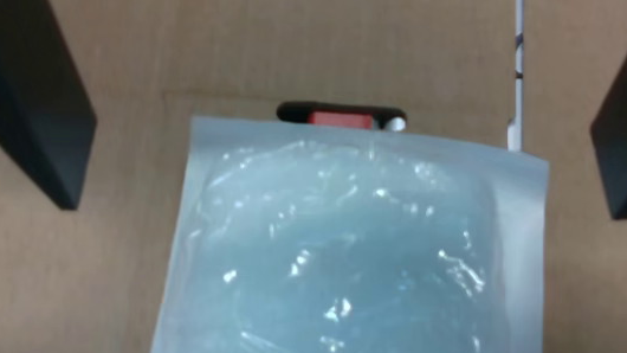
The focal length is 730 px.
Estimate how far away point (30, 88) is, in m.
0.095
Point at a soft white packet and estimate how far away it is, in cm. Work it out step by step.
Location: (243, 161)
Opposite edges: (164, 305), (542, 311)
Size in pixels = sqrt((542 - 164)^2 + (311 - 305)^2) = 378 px
True size ≈ 7.1 cm
Depth = focal length * true size / size in pixels = 730 * 7.1 / 378 = 13.7 cm
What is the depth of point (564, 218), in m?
0.148
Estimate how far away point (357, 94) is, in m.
0.158
